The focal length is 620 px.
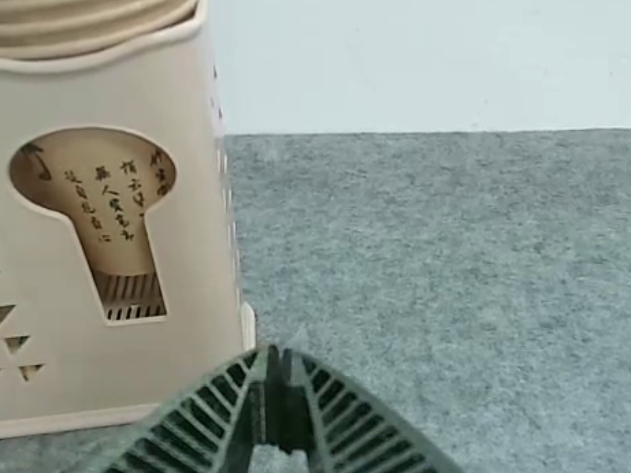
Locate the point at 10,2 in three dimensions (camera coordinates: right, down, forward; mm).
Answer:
(-75, -58, 154)

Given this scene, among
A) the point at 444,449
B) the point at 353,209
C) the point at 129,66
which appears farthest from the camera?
the point at 353,209

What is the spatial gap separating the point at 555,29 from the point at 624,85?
0.07m

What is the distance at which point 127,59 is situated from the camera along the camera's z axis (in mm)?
164

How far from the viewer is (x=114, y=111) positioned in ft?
0.56

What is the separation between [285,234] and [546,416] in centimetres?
17.3

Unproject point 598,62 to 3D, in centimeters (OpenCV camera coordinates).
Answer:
(19.4, -12.0, 42.7)

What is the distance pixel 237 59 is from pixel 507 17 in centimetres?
18.5

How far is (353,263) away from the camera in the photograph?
1.105ft

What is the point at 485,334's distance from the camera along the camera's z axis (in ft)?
0.95

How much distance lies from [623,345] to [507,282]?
0.06 meters

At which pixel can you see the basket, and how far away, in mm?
[69,231], 197 mm

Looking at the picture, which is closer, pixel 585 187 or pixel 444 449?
pixel 444 449

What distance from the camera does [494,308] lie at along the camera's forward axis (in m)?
0.30

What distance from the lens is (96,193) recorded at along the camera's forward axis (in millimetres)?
194

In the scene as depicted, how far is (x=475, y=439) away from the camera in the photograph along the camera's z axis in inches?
9.56

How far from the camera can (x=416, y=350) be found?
28.2 cm

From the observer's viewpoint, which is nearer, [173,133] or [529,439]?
[173,133]
